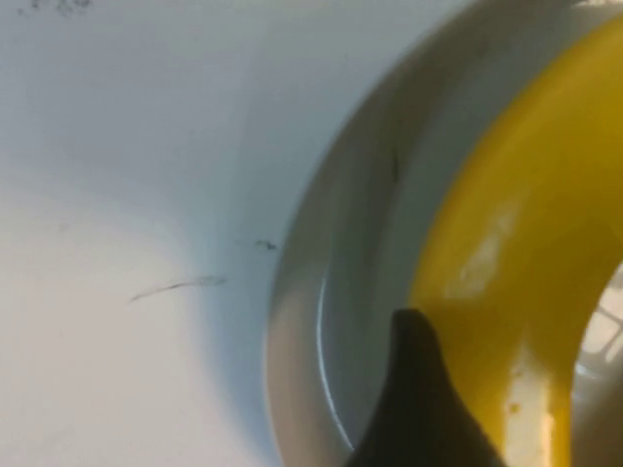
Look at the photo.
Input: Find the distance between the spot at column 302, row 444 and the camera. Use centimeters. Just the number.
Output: 16.8
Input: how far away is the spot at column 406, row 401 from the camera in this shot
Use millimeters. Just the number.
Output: 81
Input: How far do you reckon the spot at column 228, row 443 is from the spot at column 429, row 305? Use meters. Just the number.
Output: 0.075
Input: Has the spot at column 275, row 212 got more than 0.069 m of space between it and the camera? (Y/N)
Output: Y
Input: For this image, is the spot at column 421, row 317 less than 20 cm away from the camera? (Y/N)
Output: Y
